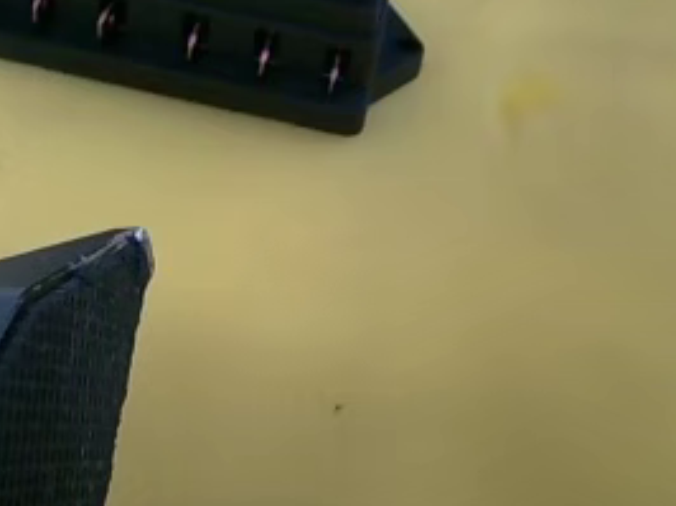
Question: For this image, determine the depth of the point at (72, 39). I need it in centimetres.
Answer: around 21.3 centimetres

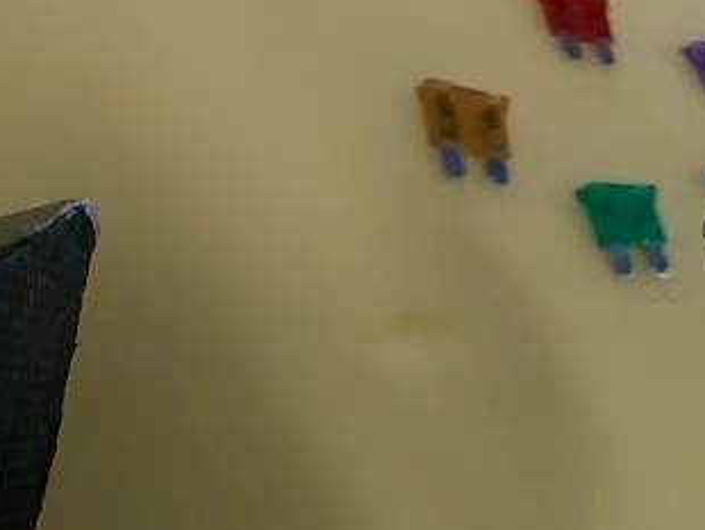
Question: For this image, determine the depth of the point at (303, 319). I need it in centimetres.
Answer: around 13.0 centimetres

